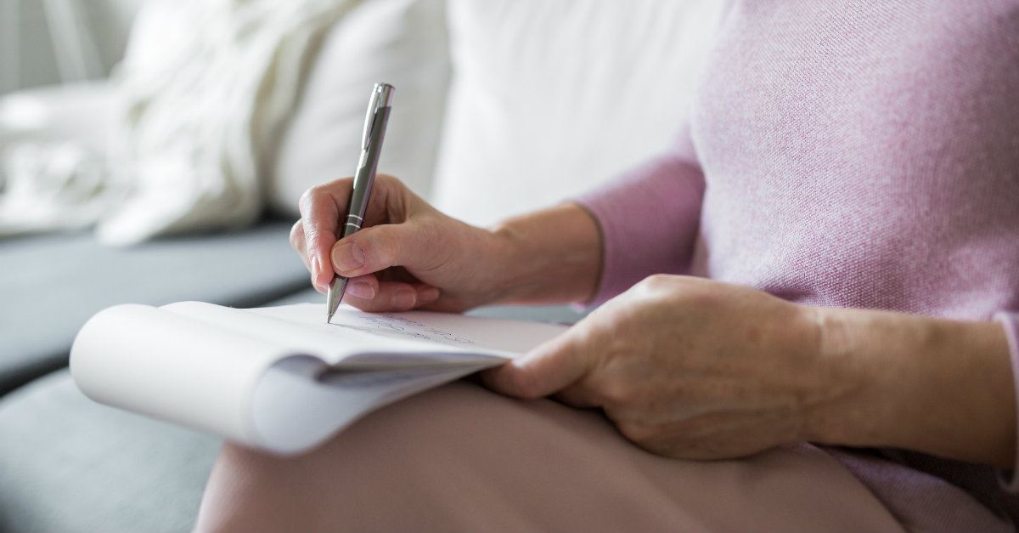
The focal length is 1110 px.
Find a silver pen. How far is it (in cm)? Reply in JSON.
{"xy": [363, 178], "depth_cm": 65.6}
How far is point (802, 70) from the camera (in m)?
0.614
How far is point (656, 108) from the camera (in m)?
0.916
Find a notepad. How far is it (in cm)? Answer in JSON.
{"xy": [282, 364], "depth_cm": 47.9}
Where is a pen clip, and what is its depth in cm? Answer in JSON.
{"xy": [373, 110], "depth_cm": 65.7}
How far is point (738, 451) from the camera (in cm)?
55.7
